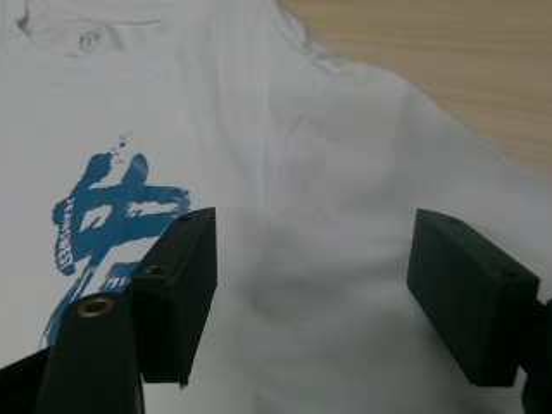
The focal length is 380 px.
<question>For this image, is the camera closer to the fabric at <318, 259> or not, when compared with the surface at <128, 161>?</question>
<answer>yes</answer>
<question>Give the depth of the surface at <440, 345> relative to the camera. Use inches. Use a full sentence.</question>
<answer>The surface at <440, 345> appears at a camera distance of 4.0 inches.</answer>
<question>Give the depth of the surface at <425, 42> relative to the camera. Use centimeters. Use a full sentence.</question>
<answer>From the viewpoint of this photo, the surface at <425, 42> is 13.5 centimeters away.</answer>
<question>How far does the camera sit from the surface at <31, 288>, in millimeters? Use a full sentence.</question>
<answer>Measured from the camera, the surface at <31, 288> is 145 millimeters away.</answer>
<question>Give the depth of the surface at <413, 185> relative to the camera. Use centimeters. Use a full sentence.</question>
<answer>Relative to the camera, the surface at <413, 185> sits at a depth of 11.8 centimeters.</answer>
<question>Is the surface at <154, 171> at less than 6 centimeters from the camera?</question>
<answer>no</answer>
